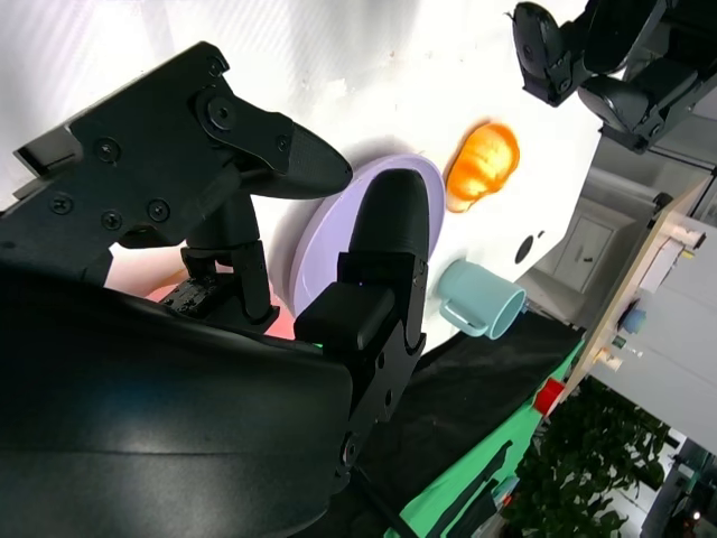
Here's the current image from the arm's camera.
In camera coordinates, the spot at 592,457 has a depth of 426 centimeters.
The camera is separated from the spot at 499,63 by 45 centimeters.
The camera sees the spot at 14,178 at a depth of 20 centimeters.
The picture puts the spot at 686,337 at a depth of 218 centimeters.
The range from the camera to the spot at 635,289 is 212 centimeters.
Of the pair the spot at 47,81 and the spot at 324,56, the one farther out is the spot at 324,56.
